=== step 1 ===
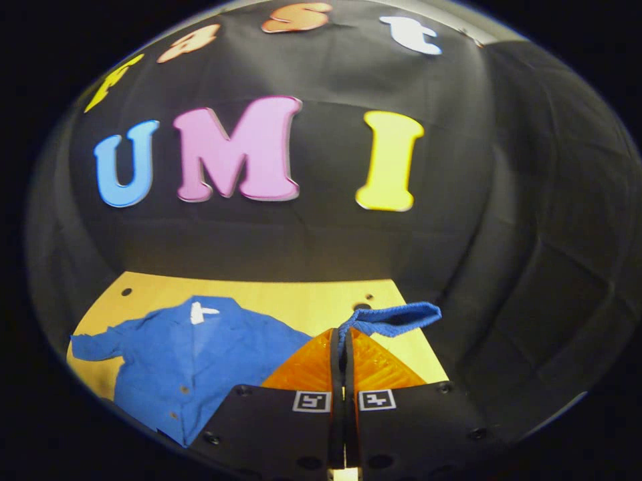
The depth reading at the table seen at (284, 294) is 0.640 meters.
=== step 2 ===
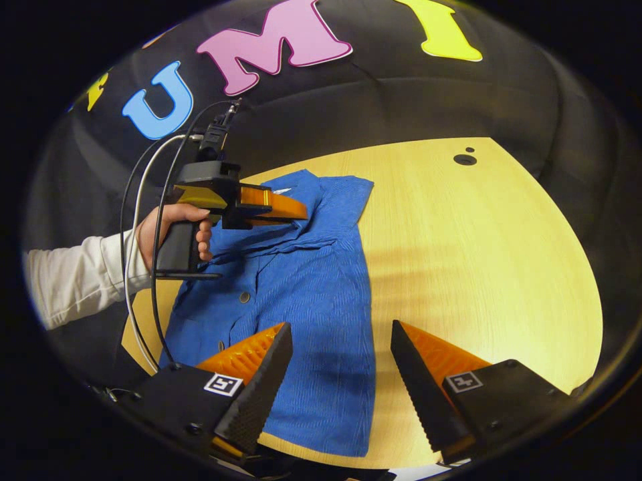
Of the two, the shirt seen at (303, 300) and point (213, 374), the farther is the shirt seen at (303, 300).
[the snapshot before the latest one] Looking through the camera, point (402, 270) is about 0.704 meters away.
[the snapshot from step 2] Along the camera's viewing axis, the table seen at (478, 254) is 0.233 meters out.
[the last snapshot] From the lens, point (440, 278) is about 0.237 meters away.
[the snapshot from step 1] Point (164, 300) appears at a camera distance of 0.550 meters.
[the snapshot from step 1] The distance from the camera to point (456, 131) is 0.466 meters.
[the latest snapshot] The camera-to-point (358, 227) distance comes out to 0.338 meters.
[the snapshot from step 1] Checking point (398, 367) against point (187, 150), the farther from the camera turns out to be point (187, 150).
